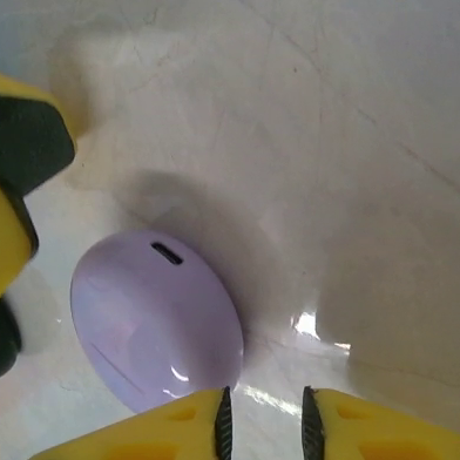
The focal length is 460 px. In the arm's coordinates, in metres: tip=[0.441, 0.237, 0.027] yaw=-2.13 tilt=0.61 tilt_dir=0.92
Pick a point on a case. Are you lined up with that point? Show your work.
Case: pixel (156, 320)
Spot straight below the gripper: (302, 372)
Offset right in the image ≈ -0.024 m
Offset up in the image ≈ 0.017 m
Image right, in the arm's axes = (cos(yaw), sin(yaw)) = (cos(-2.13), sin(-2.13)) = (-0.531, -0.848)
Image up, in the arm's axes = (-sin(yaw), cos(yaw)) = (0.848, -0.531)
Move = offset right × image right + offset up × image up = -0.024 × (-0.531, -0.848) + 0.017 × (0.848, -0.531) = (0.027, 0.011) m
Goal = tip + move = (0.441, 0.237) + (0.027, 0.011) = (0.468, 0.248) m
Distance to move = √(0.027² + 0.011²) = 0.029 m
Lined up (within 0.02 m)? 0.029 ≥ 0.02, so no
